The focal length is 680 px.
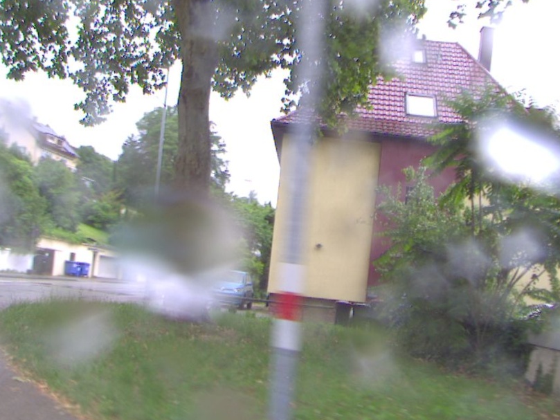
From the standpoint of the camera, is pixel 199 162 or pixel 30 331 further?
pixel 199 162

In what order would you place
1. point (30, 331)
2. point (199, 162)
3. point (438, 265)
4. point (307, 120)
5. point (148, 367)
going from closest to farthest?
point (307, 120)
point (148, 367)
point (30, 331)
point (199, 162)
point (438, 265)

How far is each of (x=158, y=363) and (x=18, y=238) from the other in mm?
42403

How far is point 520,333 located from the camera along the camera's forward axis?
1064 centimetres

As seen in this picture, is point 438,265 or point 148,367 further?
point 438,265

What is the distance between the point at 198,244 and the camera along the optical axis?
37.5ft

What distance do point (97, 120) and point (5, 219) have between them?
3244 centimetres

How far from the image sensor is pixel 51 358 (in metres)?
8.31

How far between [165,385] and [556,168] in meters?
8.36

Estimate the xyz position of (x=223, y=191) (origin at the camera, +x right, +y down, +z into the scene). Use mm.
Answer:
(-3567, -1062, 43595)

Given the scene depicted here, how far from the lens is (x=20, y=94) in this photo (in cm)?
836

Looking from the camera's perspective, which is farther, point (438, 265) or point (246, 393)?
point (438, 265)

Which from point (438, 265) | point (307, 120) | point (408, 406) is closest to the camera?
point (307, 120)

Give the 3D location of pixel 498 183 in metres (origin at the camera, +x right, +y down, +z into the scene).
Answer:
(4.30, -0.48, 13.53)

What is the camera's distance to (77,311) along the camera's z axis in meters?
12.9

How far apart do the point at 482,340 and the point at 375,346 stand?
223 cm

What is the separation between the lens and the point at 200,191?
1136cm

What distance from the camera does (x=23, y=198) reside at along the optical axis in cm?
4958

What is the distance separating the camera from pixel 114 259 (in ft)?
237

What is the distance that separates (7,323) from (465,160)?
9.04m

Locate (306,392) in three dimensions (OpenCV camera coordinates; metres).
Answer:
(0.29, 1.98, 7.51)

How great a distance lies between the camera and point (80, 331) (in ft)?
34.0

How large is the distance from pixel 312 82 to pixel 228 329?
10279 millimetres
